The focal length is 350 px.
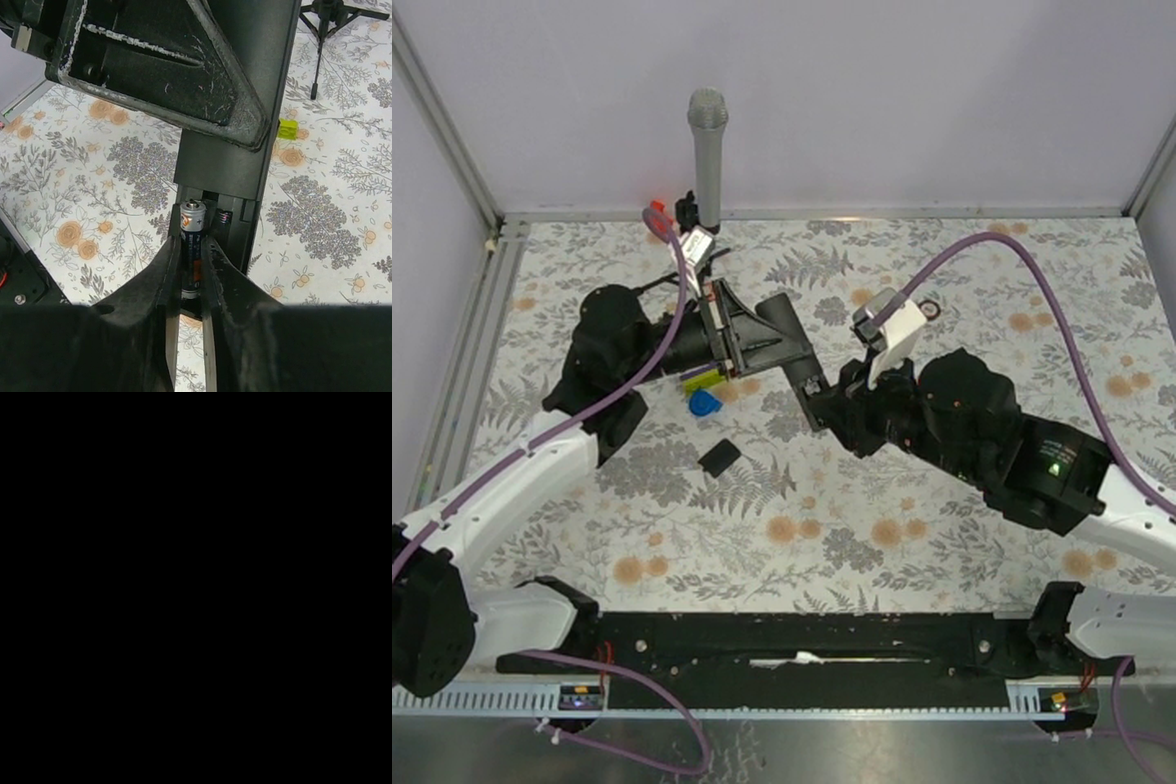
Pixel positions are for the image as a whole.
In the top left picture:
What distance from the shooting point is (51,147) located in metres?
0.58

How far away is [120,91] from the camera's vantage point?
0.14 meters

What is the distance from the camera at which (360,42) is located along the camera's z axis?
0.54 metres

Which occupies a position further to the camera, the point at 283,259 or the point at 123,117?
the point at 123,117

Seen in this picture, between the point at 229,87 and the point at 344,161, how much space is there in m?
0.39

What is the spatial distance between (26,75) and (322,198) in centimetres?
59.9

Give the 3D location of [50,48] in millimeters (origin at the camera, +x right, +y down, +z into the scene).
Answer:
(-58, -59, 140)

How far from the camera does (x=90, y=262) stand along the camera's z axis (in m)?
0.48

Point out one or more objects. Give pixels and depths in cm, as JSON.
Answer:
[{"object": "battery", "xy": [191, 240], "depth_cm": 13.6}]

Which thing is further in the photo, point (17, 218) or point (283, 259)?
point (17, 218)

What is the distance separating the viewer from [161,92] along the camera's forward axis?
0.454 ft

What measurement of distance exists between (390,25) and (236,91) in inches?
21.71

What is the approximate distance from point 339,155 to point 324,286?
0.18m

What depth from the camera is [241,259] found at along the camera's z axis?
0.464ft

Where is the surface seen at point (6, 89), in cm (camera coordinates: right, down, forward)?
(-36.8, -20.7, 68.0)

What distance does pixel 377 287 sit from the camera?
399 millimetres

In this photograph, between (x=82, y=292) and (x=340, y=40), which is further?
(x=340, y=40)

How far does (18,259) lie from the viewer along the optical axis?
0.49 meters
